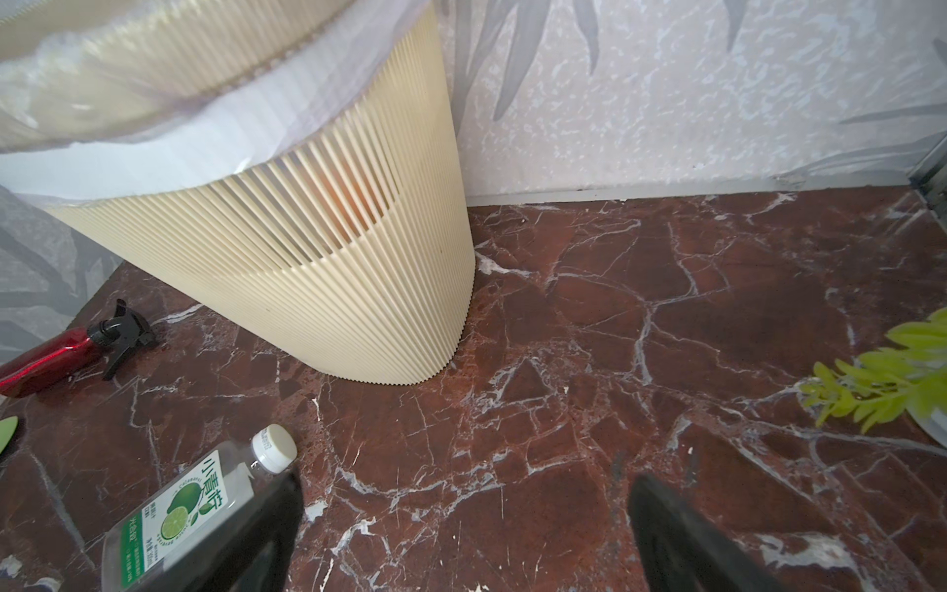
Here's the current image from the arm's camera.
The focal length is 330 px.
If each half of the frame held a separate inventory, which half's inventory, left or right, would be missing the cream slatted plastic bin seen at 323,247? Right.
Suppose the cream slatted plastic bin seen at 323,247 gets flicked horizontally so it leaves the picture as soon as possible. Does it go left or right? Left.
